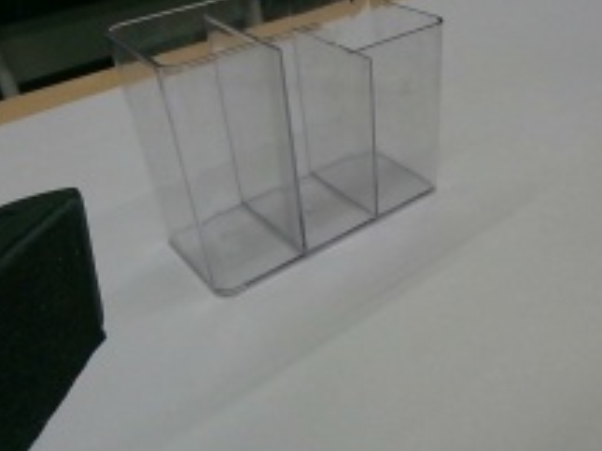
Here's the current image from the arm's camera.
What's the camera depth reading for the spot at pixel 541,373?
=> In this image, the depth of the spot at pixel 541,373 is roughly 0.209m.
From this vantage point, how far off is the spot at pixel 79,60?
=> The camera sees the spot at pixel 79,60 at a depth of 1.720m.
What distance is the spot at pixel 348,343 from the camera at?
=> The camera sees the spot at pixel 348,343 at a depth of 0.234m.
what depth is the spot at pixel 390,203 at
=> The distance from the camera to the spot at pixel 390,203 is 0.297m.
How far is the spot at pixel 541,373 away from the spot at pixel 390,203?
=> The 3D distance between the spot at pixel 541,373 and the spot at pixel 390,203 comes to 0.116m.
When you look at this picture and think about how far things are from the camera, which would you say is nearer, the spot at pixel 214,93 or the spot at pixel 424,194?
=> Checking the spot at pixel 214,93 against the spot at pixel 424,194, the one with less depth is the spot at pixel 214,93.
